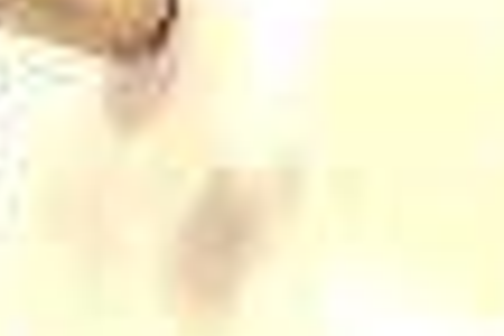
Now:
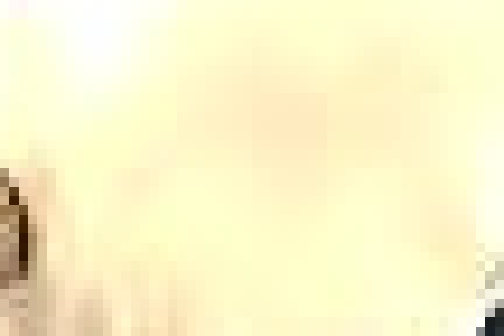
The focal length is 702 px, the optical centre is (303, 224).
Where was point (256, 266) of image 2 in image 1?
[423, 61]
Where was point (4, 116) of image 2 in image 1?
out of view
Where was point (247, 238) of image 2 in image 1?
[422, 36]
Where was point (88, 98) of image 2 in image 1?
out of view
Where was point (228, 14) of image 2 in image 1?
out of view
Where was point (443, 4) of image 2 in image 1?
out of view
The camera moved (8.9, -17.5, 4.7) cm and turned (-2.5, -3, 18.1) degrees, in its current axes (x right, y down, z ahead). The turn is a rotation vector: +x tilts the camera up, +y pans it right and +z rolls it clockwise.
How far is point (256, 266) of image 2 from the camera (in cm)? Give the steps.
Match in image 1: (423, 61)
Lens distortion: small
Without the rotation = (423, 61) rotated by (2.5, 3, -18.1) degrees = (399, -8)
Parallax in y = -8 − 266 = -274 px
Pixels from centre = -8 − 224 = -232 px
Depth = (focal length × move down − pixels from centre × move ahead) / parallax = (702 × (-17.5) − (-232) × 4.7) / (-274) = (-12285 − (-1090.4)) / (-274) = -11194.6 / (-274) = 40.9 cm
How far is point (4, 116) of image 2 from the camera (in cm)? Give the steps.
Match in image 1: out of view, so can't triangulate
Depth by eye ≈ 56.4 cm
